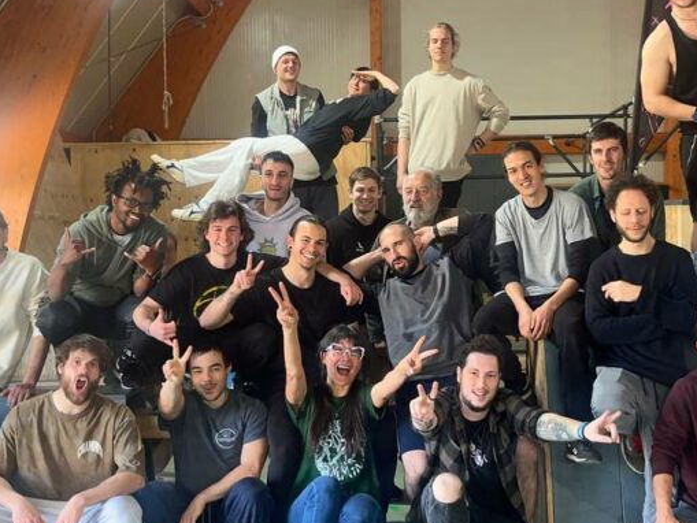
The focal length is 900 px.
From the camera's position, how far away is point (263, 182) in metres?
4.14

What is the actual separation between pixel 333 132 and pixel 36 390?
205cm

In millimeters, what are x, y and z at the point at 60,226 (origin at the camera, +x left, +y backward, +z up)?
(2415, -7752, 294)

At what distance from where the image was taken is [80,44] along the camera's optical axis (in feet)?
21.0

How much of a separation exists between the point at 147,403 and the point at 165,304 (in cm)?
39

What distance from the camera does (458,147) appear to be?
4863 millimetres

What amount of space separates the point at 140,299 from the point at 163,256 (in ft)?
0.80

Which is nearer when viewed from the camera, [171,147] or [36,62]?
[36,62]

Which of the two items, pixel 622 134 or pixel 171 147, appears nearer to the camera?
pixel 622 134

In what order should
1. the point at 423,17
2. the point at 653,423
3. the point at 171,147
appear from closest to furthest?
the point at 653,423 < the point at 171,147 < the point at 423,17

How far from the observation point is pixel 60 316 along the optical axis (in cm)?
383

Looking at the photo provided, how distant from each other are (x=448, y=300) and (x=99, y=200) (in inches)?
213

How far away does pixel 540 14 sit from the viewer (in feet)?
34.6

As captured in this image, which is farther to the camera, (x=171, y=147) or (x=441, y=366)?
(x=171, y=147)

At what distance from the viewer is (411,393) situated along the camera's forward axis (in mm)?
3384

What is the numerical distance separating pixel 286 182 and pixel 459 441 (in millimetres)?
1582

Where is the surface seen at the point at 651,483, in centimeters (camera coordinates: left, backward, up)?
(-99, -290, -73)

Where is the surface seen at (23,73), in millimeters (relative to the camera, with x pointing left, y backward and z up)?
(2301, -6563, 1338)

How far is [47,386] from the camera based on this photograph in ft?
12.7

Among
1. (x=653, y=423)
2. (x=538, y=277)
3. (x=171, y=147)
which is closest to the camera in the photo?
(x=653, y=423)

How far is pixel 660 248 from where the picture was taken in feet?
10.3

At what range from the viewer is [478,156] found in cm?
922

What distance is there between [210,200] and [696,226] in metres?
2.49
